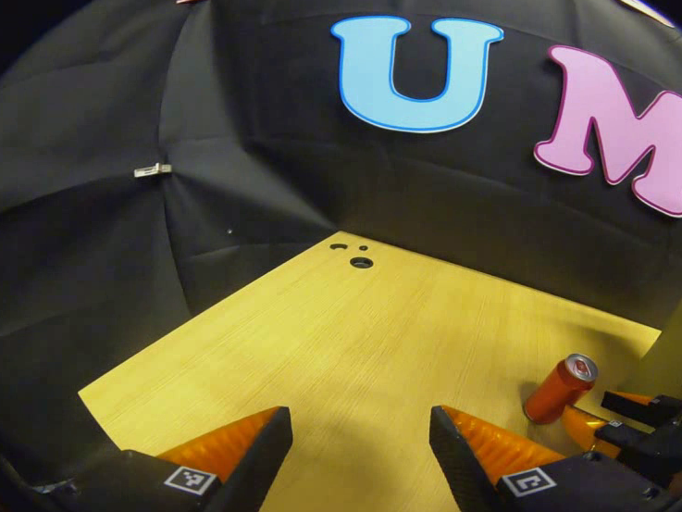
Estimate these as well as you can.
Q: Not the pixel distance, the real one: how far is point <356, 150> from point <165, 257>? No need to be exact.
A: 540 millimetres
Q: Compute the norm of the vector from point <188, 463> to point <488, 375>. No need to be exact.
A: 425 millimetres
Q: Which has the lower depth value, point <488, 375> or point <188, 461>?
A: point <188, 461>
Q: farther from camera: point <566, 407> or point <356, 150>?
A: point <356, 150>
